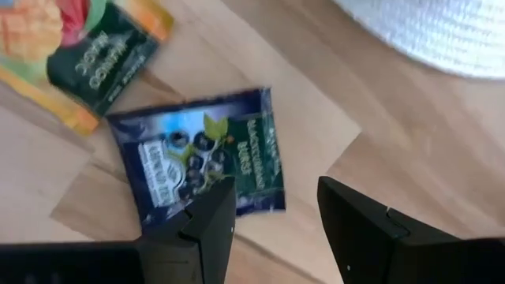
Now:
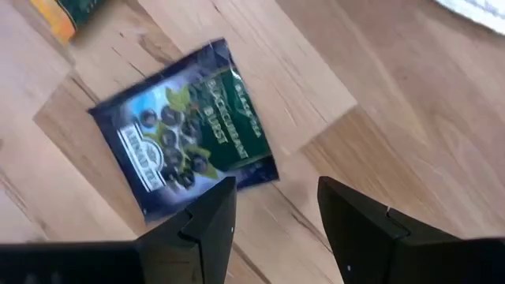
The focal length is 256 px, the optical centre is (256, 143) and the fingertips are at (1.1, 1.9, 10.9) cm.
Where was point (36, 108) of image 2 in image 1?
[52, 205]
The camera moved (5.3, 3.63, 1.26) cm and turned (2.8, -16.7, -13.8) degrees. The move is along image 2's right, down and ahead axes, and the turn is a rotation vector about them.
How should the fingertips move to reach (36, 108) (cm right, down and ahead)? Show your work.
In image 1: (52, 205)
Lens distortion: small
With the camera's turn undone = (52, 205) rotated by (-2.8, 16.7, 13.8) degrees = (144, 172)
Parallax in x = 144 − 36 = 108 px
Pixels from centre = 144 − 256 = -112 px
Depth = (focal length × move right − pixels from centre × move ahead) ÷ parallax = (256 × 5.3 − (-112) × 1.26) ÷ 108 = (1356.8 − (-141.12)) ÷ 108 = 1497.92 ÷ 108 = 13.9 cm
Right of the camera ≈ -12.1 cm
Down from the camera ≈ -1.9 cm
From the fingertips = (right, down, depth) − fingertips = (-12.1, -1.9, 13.9) − (1.1, 1.9, 10.9) = (-13.2, -3.8, 3.0) cm
Between the fingers? no
